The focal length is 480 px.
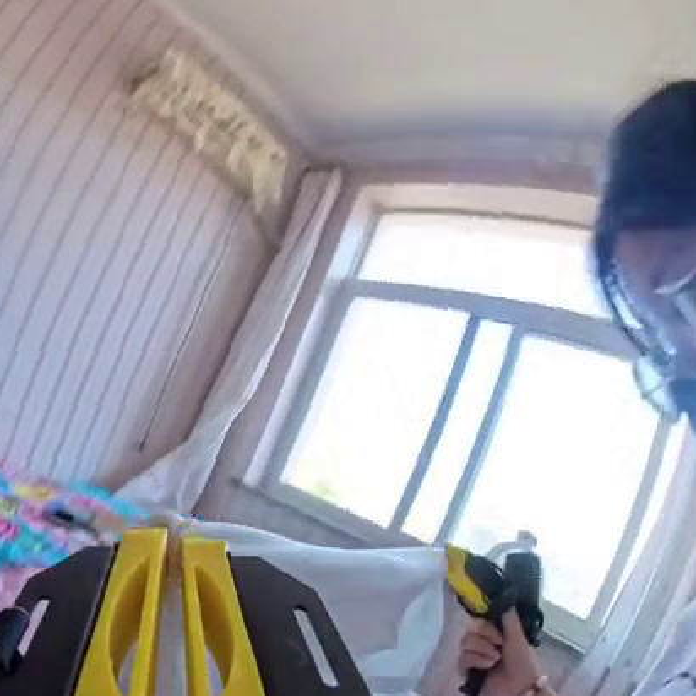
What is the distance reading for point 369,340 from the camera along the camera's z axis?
9.837 feet

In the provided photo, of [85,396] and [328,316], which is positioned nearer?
[85,396]

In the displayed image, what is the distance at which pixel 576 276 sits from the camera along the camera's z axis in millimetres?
2567

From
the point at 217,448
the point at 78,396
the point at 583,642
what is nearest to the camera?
the point at 583,642

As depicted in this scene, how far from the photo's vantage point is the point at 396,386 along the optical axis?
2.776 meters

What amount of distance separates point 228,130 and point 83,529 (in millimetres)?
2264

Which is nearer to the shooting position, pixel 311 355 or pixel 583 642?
pixel 583 642

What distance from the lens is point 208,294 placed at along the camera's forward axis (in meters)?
2.853

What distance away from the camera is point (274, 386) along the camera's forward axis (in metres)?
2.842

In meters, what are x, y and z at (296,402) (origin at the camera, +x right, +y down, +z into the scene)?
(-0.309, 0.327, 2.914)

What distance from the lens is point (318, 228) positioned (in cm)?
314.7

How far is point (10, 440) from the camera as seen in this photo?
1.887 meters

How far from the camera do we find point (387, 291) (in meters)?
3.080

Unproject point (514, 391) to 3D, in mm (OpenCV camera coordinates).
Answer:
(844, 169, 2451)

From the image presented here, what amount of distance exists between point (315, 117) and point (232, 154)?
2.658ft

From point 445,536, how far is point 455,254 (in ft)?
5.403

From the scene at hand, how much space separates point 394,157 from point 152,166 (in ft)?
4.999

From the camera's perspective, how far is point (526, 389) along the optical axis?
242.8 cm

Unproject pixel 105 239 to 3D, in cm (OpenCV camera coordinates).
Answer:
(-116.1, -62.4, 226.3)

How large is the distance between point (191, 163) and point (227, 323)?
3.256 ft

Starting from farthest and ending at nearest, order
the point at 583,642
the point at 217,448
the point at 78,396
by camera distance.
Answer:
the point at 217,448 > the point at 78,396 > the point at 583,642

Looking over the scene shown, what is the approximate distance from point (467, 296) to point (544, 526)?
130.7 centimetres
